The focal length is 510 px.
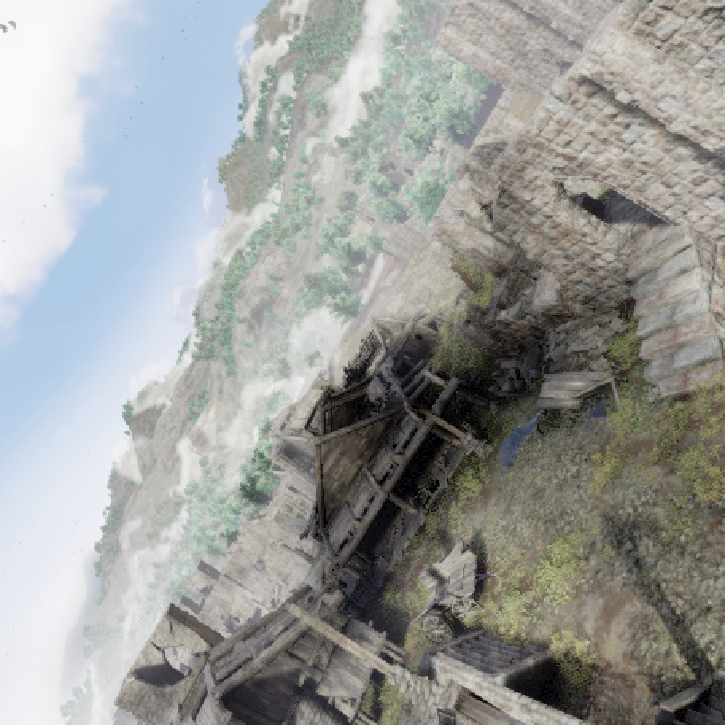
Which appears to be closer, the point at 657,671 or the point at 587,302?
the point at 657,671

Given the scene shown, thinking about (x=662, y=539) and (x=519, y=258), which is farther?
(x=519, y=258)

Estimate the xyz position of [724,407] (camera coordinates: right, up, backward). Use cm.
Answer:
(960, -109, -1485)

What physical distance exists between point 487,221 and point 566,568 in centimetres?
1959

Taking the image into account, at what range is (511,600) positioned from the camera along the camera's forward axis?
17.6 m

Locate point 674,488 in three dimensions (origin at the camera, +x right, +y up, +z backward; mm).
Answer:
(8054, -3169, -14536)

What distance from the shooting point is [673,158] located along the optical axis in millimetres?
15613

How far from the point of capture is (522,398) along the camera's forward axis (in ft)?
83.4

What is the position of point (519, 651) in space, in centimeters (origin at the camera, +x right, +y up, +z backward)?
(440, -817, -1606)

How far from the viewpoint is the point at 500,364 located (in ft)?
90.6

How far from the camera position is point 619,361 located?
65.2 ft

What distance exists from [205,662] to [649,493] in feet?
79.3

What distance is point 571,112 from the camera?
15592 millimetres

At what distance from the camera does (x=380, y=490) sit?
90.6 ft

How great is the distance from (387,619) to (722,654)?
1641cm

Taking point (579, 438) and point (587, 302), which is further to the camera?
point (587, 302)

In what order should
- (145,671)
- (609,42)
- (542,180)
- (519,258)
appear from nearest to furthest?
(609,42) < (542,180) < (519,258) < (145,671)

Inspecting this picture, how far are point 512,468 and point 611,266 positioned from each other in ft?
29.6

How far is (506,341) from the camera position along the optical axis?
26679 millimetres

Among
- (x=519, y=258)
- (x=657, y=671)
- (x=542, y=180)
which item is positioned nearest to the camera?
(x=657, y=671)

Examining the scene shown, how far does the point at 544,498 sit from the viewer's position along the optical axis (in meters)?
19.4

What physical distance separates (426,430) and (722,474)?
593 inches

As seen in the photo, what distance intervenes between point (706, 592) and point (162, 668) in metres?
43.3
